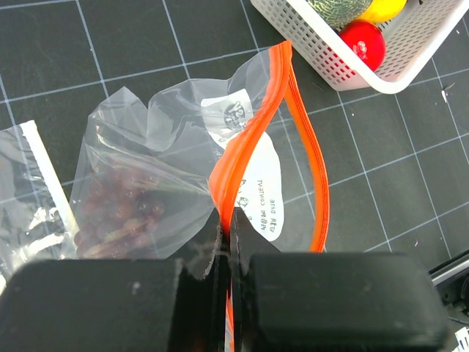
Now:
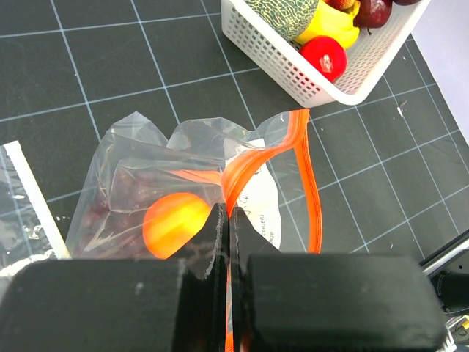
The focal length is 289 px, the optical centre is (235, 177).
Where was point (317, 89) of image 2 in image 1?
[352, 72]
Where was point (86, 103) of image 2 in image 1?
[102, 81]
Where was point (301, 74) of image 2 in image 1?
[335, 55]
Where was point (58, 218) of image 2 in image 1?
[73, 202]
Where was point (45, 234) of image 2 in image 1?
[60, 216]
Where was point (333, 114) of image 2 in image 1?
[367, 97]
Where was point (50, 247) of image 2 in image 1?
[65, 230]
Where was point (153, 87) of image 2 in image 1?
[172, 64]
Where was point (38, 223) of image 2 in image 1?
[53, 205]
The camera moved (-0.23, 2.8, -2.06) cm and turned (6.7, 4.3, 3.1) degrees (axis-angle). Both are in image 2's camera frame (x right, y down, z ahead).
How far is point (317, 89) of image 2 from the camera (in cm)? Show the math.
In image 1: (352, 72)
Lens distortion: small
Corrected for the turn = (352, 72) rotated by (-6.7, -4.3, -3.1) degrees = (319, 106)
Parallax in y = 106 - 89 = 17 px
Pixels from centre = 106 - 177 = -71 px
Depth = (focal length × move down - pixels from centre × move ahead) / parallax = (289 × 2.8 - (-71) × (-2.06)) / 17 = (809.2 - 146.26) / 17 = 662.94 / 17 = 39.0 cm
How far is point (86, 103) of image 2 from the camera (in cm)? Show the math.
In image 1: (102, 81)
Lens distortion: small
Corrected for the turn = (102, 81) rotated by (-6.7, -4.3, -3.1) degrees = (75, 122)
Parallax in y = 122 - 103 = 19 px
Pixels from centre = 122 - 177 = -55 px
Depth = (focal length × move down - pixels from centre × move ahead) / parallax = (289 × 2.8 - (-55) × (-2.06)) / 19 = (809.2 - 113.3) / 19 = 695.9 / 19 = 36.6 cm
